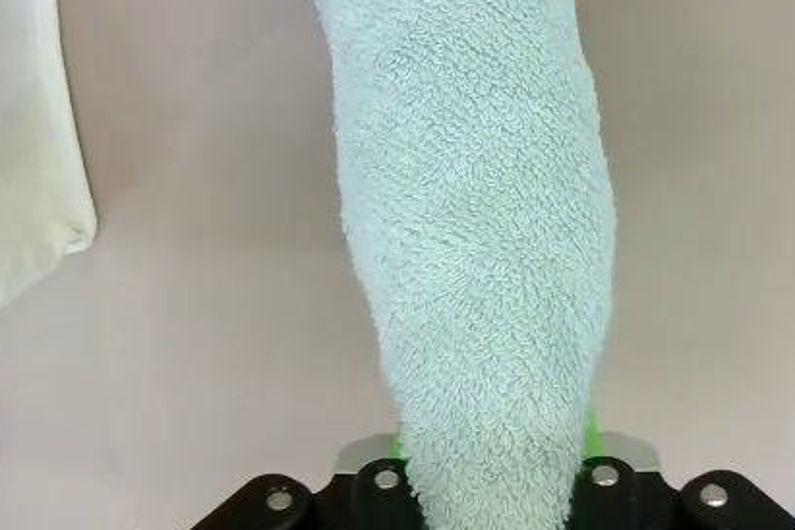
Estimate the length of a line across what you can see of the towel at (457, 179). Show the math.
Physical span ≈ 5.0 cm
Endpoints: (343, 199), (602, 156)
Apparent span = √((602 − 343)² + (199 − 156)²) = 263 px
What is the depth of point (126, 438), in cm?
33.5
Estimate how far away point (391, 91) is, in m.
0.128
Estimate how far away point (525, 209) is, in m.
0.118
